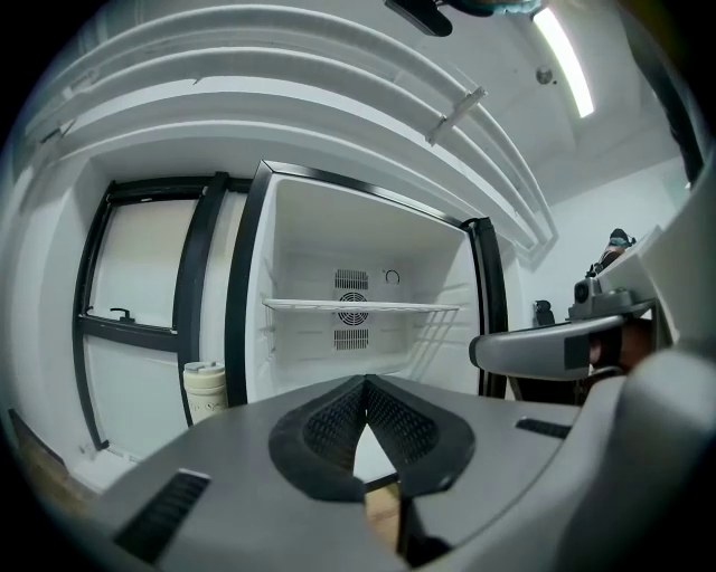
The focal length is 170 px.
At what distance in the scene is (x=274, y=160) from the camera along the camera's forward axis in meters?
0.672

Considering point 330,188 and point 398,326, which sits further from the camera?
point 398,326

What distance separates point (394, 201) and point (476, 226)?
202mm

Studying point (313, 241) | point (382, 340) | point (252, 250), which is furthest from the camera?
point (382, 340)

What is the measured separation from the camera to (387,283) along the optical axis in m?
0.461

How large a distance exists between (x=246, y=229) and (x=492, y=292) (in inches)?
15.79

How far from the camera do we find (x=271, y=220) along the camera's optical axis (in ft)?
0.612

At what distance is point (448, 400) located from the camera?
6.1cm

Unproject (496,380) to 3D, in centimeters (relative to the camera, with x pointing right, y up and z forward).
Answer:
(25.7, -17.5, 24.6)

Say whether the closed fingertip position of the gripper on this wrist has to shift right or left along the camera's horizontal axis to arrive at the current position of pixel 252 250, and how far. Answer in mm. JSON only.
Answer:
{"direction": "left", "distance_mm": 121}

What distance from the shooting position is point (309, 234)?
0.999 feet

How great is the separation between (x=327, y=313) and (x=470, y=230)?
1.210ft

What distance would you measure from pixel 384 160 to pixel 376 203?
85.9cm

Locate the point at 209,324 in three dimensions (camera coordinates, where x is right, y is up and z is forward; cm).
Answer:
(-70.1, -16.7, 62.2)

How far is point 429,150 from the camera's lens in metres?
0.827

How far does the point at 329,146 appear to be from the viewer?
68.9cm

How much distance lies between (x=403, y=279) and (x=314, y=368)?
0.332 metres

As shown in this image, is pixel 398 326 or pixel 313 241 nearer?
pixel 313 241

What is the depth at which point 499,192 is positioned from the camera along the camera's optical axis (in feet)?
3.439

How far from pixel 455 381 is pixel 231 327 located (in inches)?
15.92

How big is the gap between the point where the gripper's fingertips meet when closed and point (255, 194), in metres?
0.217

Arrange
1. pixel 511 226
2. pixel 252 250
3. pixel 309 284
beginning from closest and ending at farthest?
pixel 252 250 → pixel 309 284 → pixel 511 226

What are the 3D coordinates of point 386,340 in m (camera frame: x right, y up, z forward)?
(0.068, -0.137, 0.432)

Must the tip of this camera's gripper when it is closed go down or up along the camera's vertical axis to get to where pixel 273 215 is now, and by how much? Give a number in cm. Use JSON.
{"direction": "up", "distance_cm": 14.8}

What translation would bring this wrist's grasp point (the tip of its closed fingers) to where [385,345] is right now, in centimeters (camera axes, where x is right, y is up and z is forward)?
(5.7, -9.7, 31.8)

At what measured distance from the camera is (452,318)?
13.33 inches

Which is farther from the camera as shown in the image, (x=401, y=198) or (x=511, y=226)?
(x=511, y=226)
